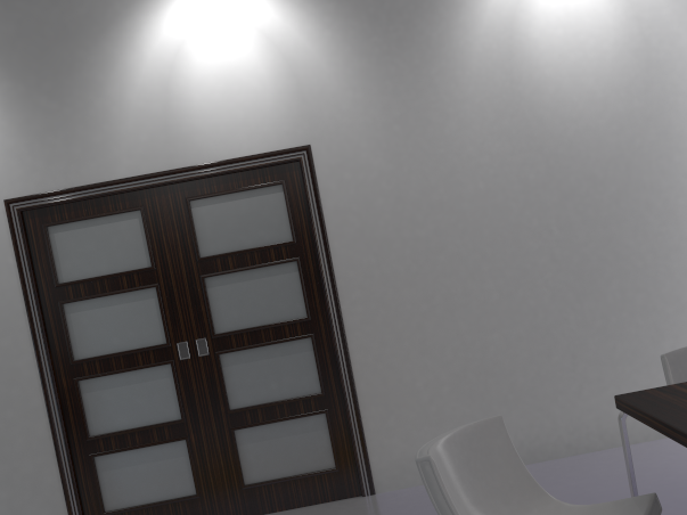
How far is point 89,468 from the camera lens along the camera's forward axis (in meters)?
5.84

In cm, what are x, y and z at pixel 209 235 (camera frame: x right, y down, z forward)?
(-77, -13, 586)

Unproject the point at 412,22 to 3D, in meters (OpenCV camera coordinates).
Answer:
(0.40, -1.34, 5.82)

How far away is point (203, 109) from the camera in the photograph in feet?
19.1

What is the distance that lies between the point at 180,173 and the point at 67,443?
5.51 feet

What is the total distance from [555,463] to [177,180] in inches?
107

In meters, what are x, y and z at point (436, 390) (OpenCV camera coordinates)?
(0.54, 0.77, 5.84)

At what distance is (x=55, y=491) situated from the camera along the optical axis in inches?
229

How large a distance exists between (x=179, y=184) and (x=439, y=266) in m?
1.56

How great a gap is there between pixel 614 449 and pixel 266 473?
204cm

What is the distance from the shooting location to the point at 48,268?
5836mm

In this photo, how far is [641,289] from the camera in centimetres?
585

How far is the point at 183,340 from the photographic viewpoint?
5.85 metres

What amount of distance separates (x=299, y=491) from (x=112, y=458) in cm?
110

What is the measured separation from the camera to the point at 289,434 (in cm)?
587

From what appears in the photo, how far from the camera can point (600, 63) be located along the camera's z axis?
584 cm

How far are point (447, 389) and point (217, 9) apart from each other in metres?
2.54

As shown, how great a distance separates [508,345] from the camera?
5.84m
